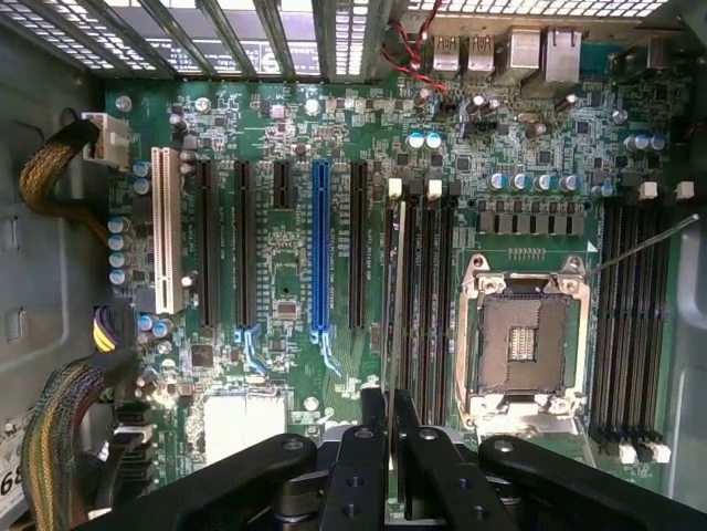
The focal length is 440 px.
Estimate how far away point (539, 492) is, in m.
0.091
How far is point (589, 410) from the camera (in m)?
0.258
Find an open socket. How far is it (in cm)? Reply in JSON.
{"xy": [529, 333], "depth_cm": 24.9}
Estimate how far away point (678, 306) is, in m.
0.250
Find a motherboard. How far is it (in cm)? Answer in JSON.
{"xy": [277, 221], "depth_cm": 24.0}
